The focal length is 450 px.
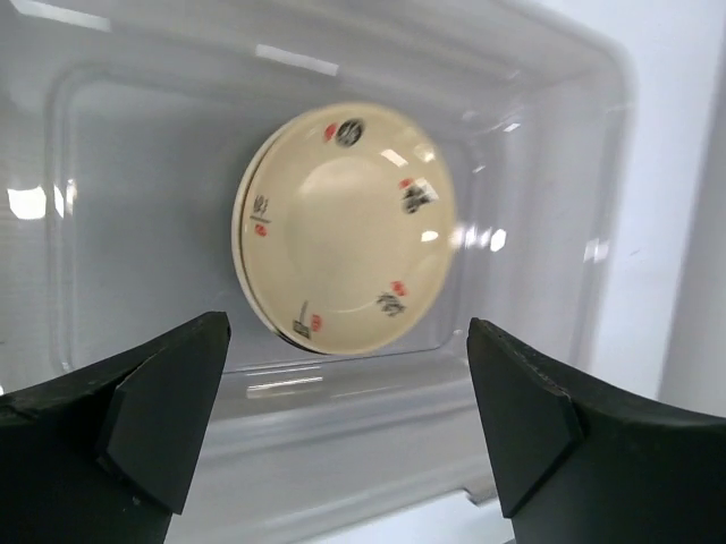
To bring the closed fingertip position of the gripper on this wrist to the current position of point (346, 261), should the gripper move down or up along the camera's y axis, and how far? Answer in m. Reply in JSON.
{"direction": "up", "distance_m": 0.026}

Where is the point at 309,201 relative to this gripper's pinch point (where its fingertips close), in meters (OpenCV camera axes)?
(-0.025, -0.060, 0.111)

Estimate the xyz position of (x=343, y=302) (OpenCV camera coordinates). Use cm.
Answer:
(-1.3, 1.6, 28.6)

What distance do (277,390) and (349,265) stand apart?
0.354 ft

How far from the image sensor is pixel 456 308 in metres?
0.390

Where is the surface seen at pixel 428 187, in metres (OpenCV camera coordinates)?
(0.043, -0.058, 0.294)

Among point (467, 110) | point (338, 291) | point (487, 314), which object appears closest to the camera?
point (338, 291)

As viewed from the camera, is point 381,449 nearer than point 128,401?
No

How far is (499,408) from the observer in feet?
0.373

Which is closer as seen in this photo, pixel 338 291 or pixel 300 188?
pixel 300 188

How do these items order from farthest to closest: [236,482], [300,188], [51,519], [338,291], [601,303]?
[601,303]
[236,482]
[338,291]
[300,188]
[51,519]

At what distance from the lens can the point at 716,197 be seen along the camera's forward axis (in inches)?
23.23

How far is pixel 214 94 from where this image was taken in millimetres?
260

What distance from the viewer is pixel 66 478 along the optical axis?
0.071 meters

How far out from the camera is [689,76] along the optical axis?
506mm

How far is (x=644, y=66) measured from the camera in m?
0.461

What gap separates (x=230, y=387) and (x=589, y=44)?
1.418ft

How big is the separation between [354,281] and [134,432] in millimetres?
202

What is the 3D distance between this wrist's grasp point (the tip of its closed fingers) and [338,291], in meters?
0.134

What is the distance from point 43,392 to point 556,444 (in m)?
0.093

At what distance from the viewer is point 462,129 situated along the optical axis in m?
0.356

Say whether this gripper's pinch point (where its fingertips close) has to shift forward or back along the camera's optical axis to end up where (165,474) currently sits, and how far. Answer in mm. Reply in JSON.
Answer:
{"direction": "back", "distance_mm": 44}

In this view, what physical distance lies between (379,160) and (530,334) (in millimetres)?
270

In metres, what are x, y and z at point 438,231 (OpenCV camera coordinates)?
(0.051, -0.030, 0.302)

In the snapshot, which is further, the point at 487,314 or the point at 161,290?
the point at 487,314

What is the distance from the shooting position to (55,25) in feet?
0.714

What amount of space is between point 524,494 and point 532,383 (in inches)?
1.03
